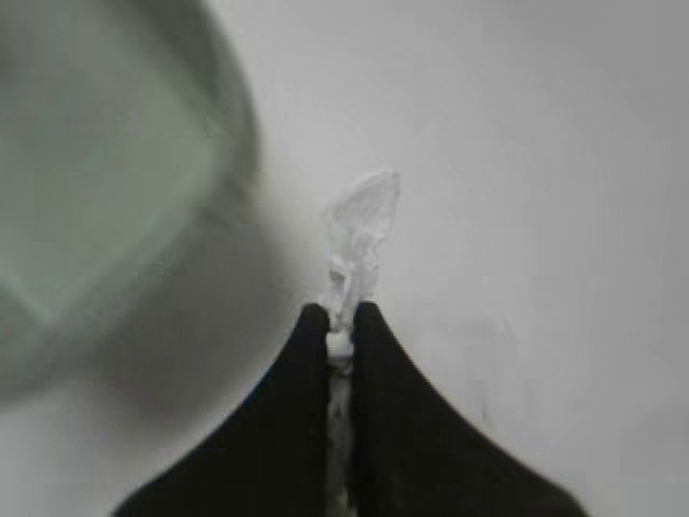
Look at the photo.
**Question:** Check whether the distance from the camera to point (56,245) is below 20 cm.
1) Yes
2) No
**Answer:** 2) No

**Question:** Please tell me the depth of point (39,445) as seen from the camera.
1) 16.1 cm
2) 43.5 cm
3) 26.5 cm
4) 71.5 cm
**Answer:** 3) 26.5 cm

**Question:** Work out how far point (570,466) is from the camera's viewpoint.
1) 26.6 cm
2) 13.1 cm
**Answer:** 1) 26.6 cm

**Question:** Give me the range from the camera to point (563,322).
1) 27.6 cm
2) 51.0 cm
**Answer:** 1) 27.6 cm

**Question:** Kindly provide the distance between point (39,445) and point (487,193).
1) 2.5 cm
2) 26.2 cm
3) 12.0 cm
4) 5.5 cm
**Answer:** 2) 26.2 cm

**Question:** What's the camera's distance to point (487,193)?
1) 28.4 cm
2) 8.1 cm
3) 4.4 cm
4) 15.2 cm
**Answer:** 1) 28.4 cm

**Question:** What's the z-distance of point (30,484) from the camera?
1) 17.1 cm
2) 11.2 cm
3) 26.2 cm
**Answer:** 3) 26.2 cm

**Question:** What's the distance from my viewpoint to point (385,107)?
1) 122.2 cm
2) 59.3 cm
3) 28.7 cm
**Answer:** 3) 28.7 cm

